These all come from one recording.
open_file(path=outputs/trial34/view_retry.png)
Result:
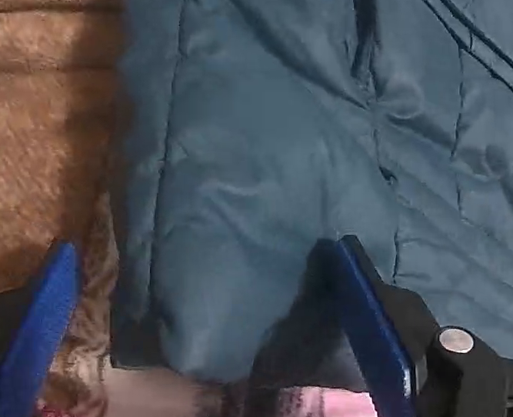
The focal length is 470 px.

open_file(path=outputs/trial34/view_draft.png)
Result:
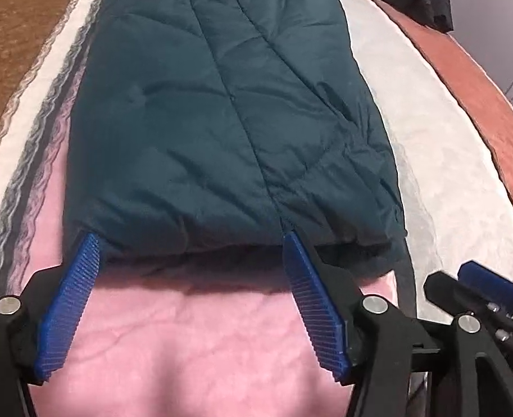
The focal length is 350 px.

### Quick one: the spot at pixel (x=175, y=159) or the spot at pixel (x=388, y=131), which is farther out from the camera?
The spot at pixel (x=388, y=131)

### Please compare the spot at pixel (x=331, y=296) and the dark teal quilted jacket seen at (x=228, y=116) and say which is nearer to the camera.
The spot at pixel (x=331, y=296)

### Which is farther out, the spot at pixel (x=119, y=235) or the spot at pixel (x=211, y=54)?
The spot at pixel (x=211, y=54)

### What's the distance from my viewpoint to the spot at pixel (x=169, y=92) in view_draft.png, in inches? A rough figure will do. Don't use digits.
Eight inches

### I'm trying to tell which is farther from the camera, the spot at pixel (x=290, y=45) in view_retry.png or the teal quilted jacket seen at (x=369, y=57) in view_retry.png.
The teal quilted jacket seen at (x=369, y=57) in view_retry.png

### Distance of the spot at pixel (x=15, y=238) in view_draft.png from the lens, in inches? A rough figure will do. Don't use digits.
Nine inches

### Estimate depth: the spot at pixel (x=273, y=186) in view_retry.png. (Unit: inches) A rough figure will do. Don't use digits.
Five inches

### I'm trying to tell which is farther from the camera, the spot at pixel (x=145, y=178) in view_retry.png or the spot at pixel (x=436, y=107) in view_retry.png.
The spot at pixel (x=436, y=107) in view_retry.png

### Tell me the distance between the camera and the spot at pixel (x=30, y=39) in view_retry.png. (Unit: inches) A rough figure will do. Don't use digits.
Five inches

